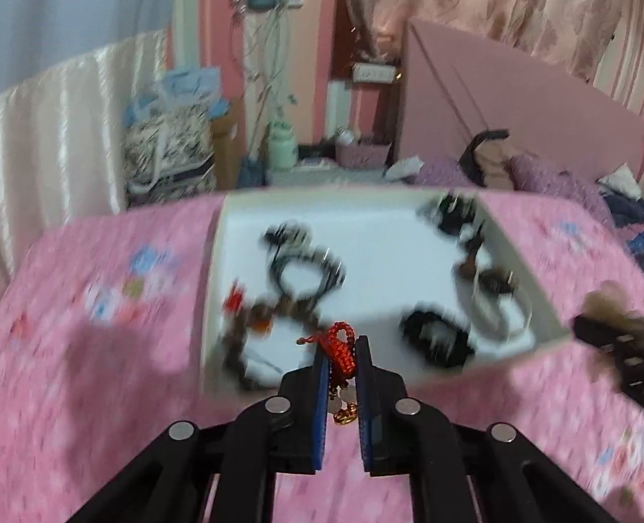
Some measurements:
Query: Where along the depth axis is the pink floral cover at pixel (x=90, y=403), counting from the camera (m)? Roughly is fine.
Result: 0.19
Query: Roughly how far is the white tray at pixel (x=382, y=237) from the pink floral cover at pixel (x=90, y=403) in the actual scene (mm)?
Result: 348
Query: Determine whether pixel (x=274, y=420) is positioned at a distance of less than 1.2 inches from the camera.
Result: No
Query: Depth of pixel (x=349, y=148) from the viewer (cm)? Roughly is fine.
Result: 104
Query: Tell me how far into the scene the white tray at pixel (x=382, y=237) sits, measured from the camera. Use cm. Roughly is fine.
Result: 36
